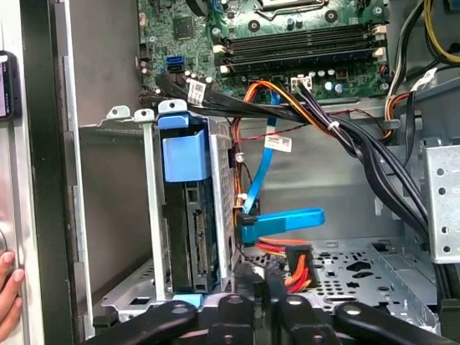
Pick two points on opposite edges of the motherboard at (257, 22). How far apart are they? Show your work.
Real size ≈ 24.1 cm
Endpoints: (139, 22), (385, 22)
Size in the image = 385 - 139 = 246 px
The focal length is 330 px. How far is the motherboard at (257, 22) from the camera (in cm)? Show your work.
Distance from the camera = focal length × real size / size in the image = 330 × 24.1 / 246 = 32.3 cm
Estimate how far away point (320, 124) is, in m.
0.264
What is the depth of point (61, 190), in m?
0.186
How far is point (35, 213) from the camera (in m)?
0.187
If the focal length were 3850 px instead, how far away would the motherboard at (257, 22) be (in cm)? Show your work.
Distance from the camera = focal length × real size / size in the image = 3850 × 24.1 / 246 = 377.2 cm
